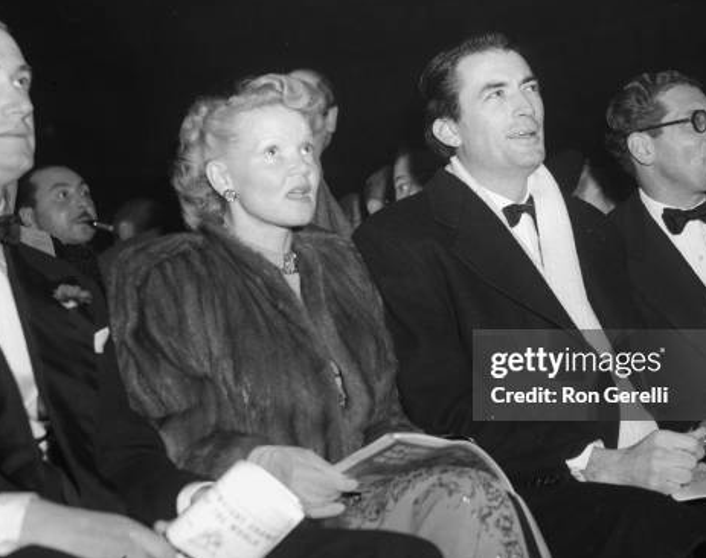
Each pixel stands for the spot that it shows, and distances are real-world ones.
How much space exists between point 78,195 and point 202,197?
9.95 ft

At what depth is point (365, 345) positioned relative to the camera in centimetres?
316

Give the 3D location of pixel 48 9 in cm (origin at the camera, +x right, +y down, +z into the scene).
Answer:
(-195, -173, 677)

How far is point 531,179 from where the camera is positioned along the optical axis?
12.4 feet

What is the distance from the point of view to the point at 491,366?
3.32 meters

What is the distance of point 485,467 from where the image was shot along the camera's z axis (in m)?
2.66

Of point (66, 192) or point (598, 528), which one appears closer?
point (598, 528)

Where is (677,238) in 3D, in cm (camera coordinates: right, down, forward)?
(129, -16, 412)

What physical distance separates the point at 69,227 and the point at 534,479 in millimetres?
3650

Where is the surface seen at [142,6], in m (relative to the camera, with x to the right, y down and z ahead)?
(-1.38, -1.79, 6.93)

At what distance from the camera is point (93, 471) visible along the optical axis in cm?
253

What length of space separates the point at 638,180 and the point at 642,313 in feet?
2.26

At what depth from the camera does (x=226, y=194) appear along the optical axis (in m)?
3.23

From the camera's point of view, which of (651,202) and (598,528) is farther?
(651,202)

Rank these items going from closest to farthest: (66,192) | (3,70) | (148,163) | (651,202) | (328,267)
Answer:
(3,70)
(328,267)
(651,202)
(66,192)
(148,163)

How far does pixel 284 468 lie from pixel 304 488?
0.24ft

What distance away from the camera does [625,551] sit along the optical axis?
9.41 ft

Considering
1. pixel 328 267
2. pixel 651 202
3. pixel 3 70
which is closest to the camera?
pixel 3 70

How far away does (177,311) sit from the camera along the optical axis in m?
2.93

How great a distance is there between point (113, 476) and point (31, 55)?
486 cm

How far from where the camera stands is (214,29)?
7.09 metres

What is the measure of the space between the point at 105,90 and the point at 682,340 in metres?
4.57
